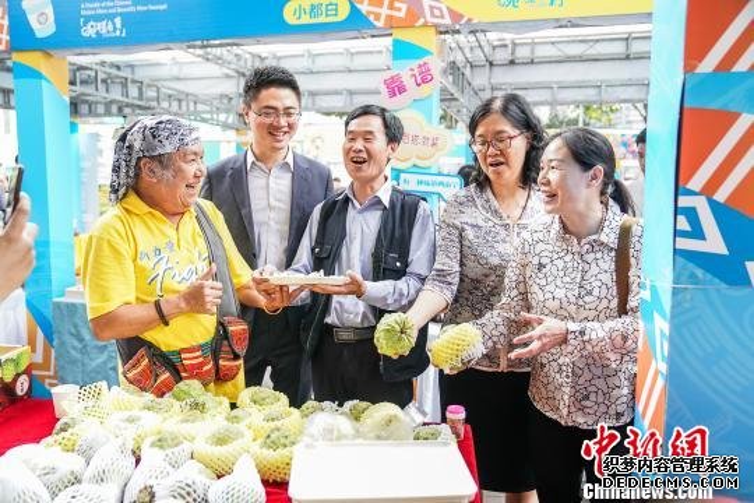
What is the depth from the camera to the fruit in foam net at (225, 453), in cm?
170.1
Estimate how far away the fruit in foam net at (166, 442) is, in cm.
175.9
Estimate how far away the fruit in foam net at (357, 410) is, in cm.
202.0
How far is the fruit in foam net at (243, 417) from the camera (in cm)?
192.6
